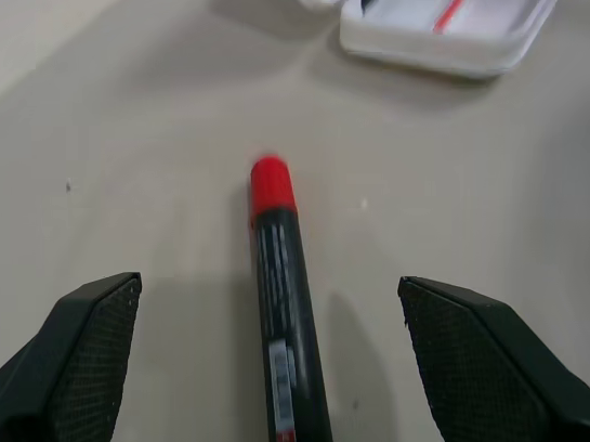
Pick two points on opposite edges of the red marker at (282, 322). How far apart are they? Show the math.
True size ≈ 1.6 cm
Edges: (261, 326), (312, 318)
Size in pixels = sqrt((312 - 261)^2 + (326 - 318)^2) = 52 px
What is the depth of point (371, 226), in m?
0.152
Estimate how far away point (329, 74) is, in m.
0.206
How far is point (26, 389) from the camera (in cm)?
5.9
